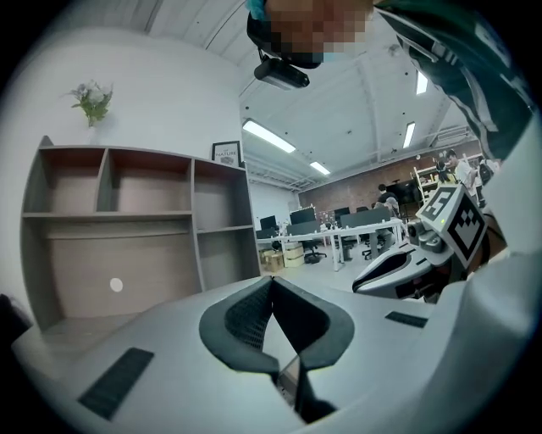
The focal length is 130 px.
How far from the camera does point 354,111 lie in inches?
74.92

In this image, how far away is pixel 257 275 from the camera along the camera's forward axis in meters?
0.567

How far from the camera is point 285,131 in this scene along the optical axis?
8.227ft

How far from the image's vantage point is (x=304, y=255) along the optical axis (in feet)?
11.645

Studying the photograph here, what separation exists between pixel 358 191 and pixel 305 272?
4002mm

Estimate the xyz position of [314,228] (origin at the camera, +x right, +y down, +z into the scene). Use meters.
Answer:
(0.948, 0.273, 2.595)

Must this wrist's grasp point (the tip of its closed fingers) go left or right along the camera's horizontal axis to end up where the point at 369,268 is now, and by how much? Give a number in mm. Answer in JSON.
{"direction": "right", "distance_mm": 157}

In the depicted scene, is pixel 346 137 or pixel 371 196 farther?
pixel 371 196

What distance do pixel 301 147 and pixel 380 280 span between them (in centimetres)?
366.6

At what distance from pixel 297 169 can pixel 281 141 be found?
7.846ft

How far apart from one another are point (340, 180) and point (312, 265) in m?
3.867

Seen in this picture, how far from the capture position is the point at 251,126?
5.571 ft

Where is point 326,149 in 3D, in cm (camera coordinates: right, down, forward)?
(167.9, -194.8, 334.6)

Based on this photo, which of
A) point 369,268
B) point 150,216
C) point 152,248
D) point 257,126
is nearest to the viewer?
point 369,268

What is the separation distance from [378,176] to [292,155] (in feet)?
11.987

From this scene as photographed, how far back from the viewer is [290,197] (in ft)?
19.363

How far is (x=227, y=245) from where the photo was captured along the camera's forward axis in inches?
24.16

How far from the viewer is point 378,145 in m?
2.755

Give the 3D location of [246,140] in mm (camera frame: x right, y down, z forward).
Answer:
(-515, -1649, 2538)

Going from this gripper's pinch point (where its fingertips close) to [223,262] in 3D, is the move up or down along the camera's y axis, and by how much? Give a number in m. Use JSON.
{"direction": "down", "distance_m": 0.174}

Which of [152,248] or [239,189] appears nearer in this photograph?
[152,248]

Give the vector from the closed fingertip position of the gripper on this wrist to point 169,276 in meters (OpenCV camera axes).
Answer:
(-0.405, 0.191, 0.294)

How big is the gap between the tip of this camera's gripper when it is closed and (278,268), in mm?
3249

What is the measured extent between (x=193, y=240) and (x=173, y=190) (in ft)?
0.874

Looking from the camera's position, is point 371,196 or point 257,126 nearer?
point 257,126

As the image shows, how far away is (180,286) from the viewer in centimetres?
42.4

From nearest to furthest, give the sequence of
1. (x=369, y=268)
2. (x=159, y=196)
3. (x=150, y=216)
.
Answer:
(x=369, y=268) < (x=150, y=216) < (x=159, y=196)
